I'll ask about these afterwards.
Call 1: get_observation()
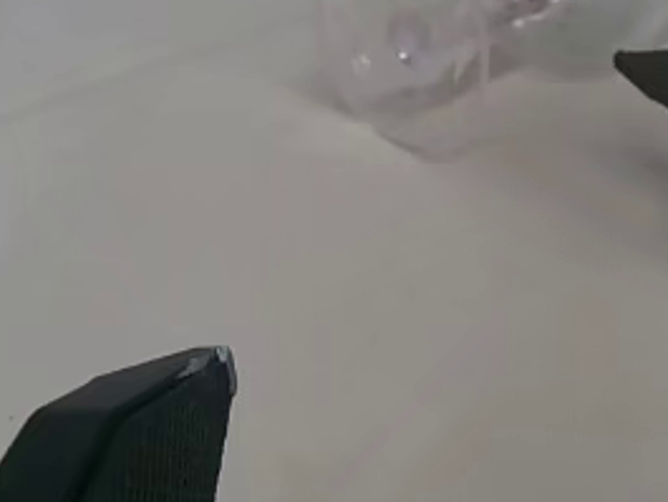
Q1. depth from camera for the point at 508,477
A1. 21.4 cm.

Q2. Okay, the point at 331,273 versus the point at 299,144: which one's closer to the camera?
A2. The point at 331,273.

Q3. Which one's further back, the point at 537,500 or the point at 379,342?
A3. The point at 379,342.

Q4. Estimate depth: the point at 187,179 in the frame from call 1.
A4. 29.3 cm.

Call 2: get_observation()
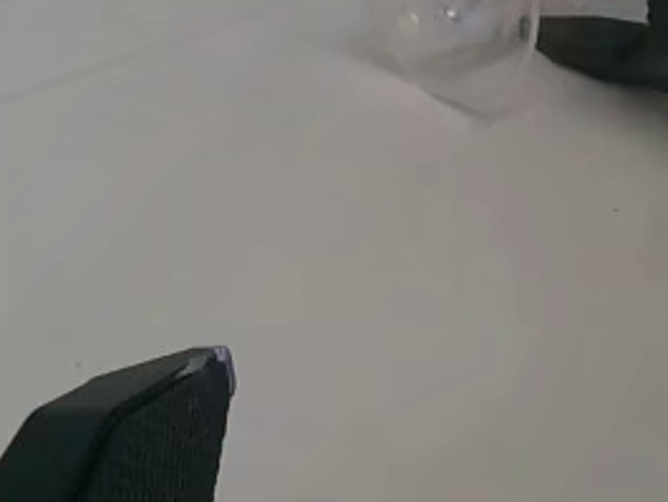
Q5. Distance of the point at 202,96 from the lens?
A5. 31.1 cm.

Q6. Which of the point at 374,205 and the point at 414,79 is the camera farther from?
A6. The point at 414,79.

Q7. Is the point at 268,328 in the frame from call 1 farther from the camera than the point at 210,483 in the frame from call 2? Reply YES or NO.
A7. YES.

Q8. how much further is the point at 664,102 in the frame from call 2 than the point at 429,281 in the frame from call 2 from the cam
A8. 8.3 cm.

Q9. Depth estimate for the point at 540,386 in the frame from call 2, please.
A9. 22.6 cm.

